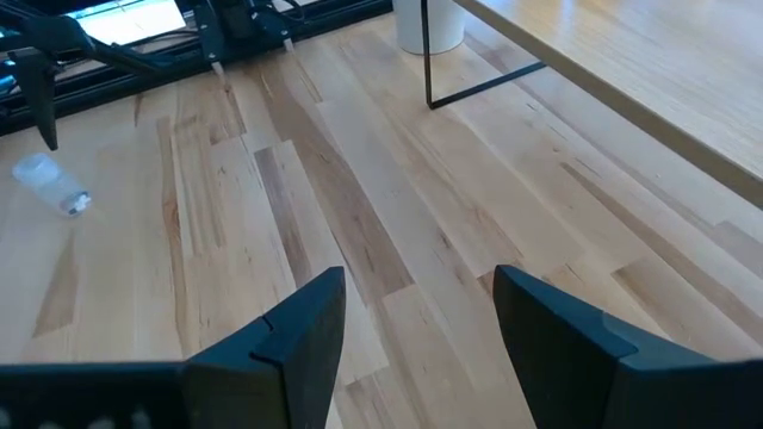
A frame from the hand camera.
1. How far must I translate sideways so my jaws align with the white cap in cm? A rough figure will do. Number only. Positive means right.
-35
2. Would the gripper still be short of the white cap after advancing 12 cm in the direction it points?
Yes
